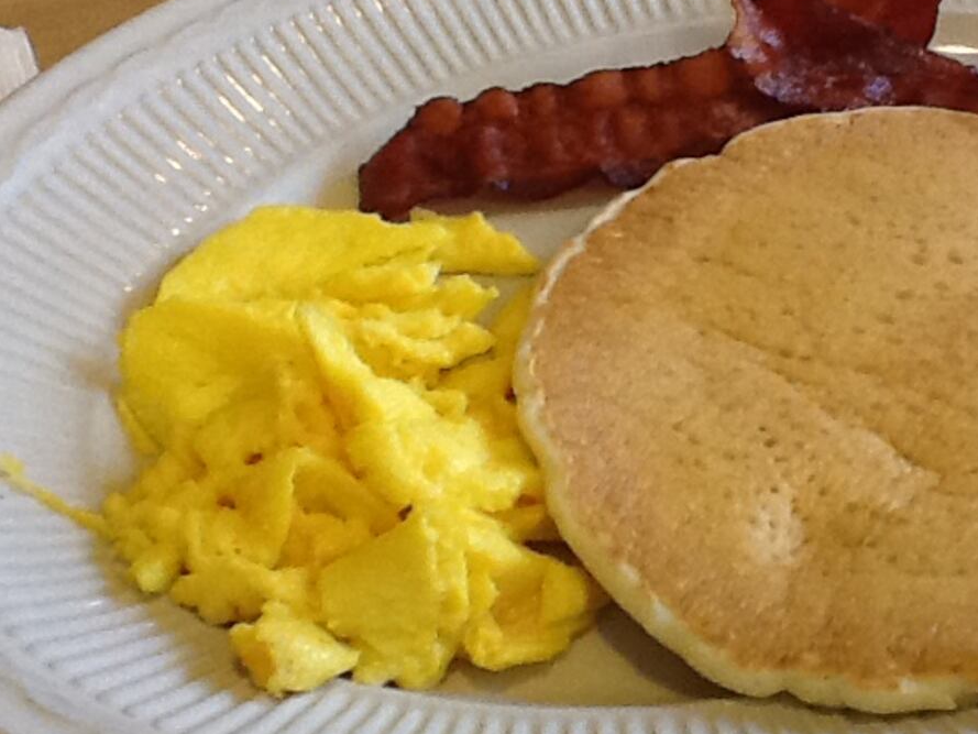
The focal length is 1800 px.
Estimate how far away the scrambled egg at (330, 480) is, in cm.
29.8
